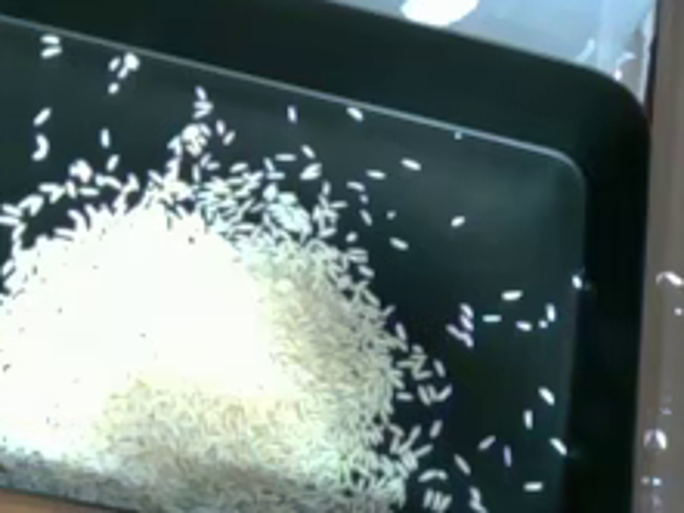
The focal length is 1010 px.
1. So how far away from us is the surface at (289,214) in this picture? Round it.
Approx. 35 cm
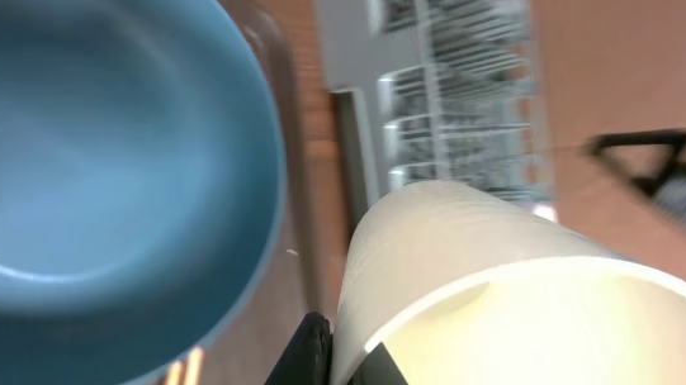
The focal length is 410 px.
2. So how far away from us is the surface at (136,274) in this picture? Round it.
Approx. 22 cm
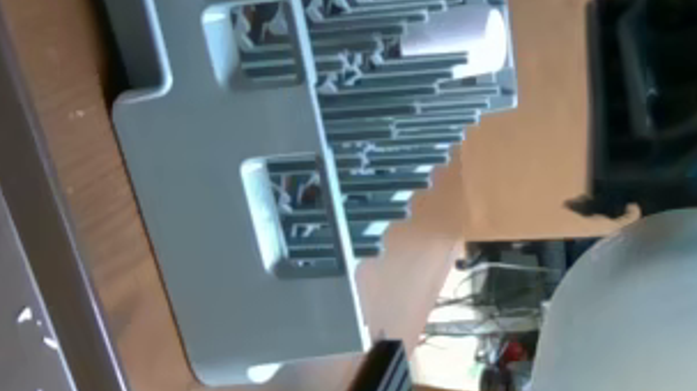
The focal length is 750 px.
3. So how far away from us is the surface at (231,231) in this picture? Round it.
Approx. 38 cm
